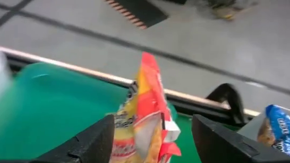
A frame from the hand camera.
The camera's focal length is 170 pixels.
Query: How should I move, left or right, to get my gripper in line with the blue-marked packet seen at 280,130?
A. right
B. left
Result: A
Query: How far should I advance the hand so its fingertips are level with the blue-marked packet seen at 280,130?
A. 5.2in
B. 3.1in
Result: B
